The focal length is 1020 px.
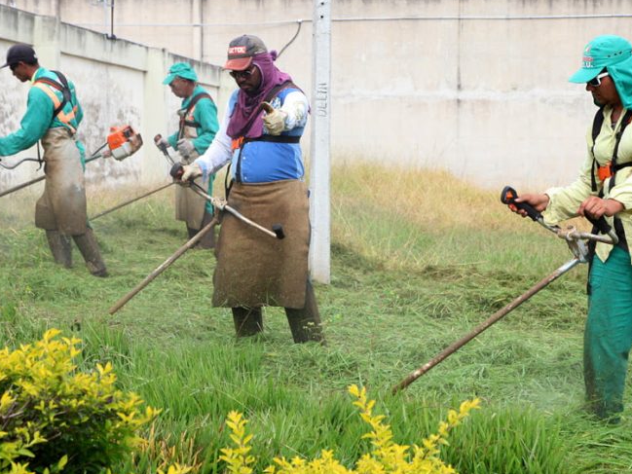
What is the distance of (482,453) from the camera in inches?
137

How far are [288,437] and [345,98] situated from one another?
15.7m

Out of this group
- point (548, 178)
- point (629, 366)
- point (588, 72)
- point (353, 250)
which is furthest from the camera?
point (548, 178)

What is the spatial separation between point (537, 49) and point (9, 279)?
1371 centimetres

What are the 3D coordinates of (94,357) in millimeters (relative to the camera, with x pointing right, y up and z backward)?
(-1046, -571, -4871)

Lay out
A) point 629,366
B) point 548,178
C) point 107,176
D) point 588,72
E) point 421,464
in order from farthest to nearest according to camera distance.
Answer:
point 548,178, point 107,176, point 629,366, point 588,72, point 421,464

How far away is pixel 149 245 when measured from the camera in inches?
380

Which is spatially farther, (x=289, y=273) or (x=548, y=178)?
(x=548, y=178)

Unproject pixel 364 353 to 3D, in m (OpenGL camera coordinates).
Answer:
(0.27, -0.64, -5.63)

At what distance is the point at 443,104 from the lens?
18.7m

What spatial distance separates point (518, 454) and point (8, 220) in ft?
24.4

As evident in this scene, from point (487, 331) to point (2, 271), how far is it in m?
3.33

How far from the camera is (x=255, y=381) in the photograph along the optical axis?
4.31 meters

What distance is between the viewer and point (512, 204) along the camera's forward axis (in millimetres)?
4473

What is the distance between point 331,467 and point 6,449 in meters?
0.81

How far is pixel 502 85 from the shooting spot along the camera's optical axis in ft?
61.0

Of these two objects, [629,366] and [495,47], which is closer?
[629,366]

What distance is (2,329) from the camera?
5.24 meters

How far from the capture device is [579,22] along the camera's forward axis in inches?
729

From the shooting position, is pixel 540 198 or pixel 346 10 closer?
pixel 540 198

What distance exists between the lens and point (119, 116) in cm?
1439

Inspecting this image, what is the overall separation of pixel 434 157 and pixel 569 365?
44.0ft

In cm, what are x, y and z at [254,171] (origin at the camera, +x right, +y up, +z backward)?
(-34, 36, -562)
